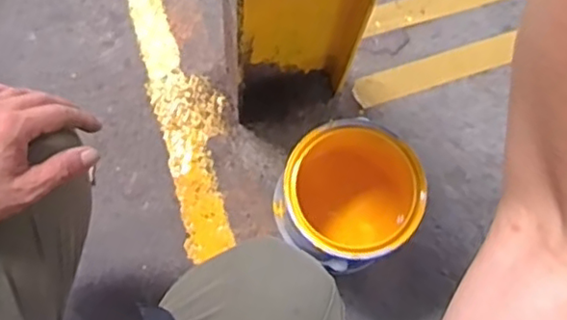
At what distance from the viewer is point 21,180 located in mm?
478

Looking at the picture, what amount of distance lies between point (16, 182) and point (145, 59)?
49.5 cm

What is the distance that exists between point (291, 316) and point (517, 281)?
1.010 feet

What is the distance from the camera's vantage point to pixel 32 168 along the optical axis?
1.596 feet

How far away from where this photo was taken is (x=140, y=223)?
0.89m

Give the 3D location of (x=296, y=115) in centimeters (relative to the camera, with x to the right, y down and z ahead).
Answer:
(1.9, -6.5, 92.2)

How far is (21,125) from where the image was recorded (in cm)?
47.3

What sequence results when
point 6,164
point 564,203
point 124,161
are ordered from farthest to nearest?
point 124,161
point 6,164
point 564,203

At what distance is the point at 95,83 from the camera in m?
0.92

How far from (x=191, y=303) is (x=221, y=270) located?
39 mm

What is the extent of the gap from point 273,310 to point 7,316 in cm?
21.6

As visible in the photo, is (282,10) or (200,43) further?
(200,43)

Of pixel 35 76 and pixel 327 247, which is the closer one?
pixel 327 247

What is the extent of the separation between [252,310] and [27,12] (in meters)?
0.65

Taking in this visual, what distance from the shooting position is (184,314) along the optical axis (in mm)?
558

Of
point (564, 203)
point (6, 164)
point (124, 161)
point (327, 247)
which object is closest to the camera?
point (564, 203)

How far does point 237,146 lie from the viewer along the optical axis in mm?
914

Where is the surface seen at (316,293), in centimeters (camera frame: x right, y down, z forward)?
(2.9, 11.8, 56.4)

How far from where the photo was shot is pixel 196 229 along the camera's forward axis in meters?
0.88

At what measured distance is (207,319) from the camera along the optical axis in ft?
1.78

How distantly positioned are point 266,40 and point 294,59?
84 millimetres

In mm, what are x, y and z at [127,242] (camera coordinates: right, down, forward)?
(-215, 114, 879)
